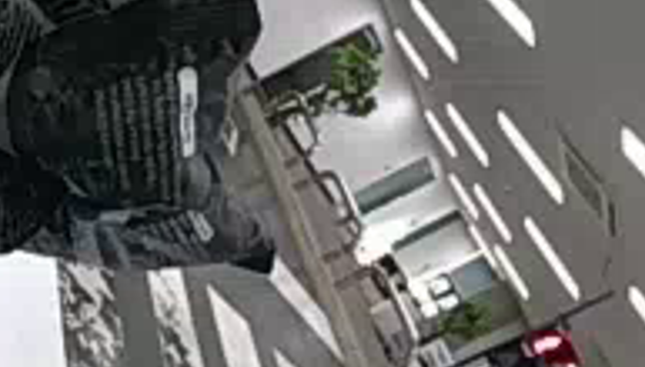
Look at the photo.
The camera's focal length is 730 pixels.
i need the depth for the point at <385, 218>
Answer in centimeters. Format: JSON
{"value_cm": 850.9}

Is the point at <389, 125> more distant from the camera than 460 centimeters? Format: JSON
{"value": true}

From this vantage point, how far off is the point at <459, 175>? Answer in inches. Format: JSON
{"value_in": 342.5}

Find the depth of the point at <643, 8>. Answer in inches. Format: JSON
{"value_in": 153.9}

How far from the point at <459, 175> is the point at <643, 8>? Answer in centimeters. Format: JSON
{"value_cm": 486.7}

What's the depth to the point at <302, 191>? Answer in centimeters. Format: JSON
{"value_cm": 806.9}

